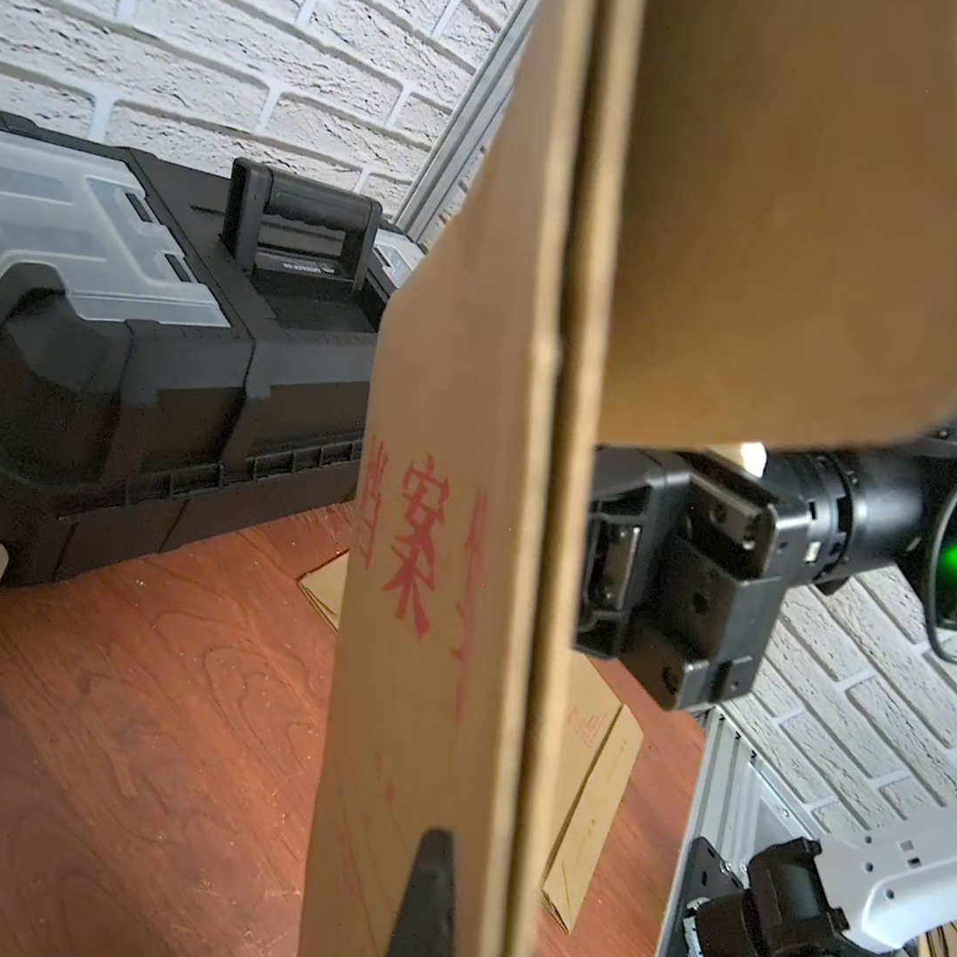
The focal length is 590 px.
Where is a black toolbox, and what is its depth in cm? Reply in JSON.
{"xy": [133, 310], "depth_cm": 29.5}
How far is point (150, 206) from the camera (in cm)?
35.1
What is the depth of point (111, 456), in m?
0.298
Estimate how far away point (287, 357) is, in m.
0.355
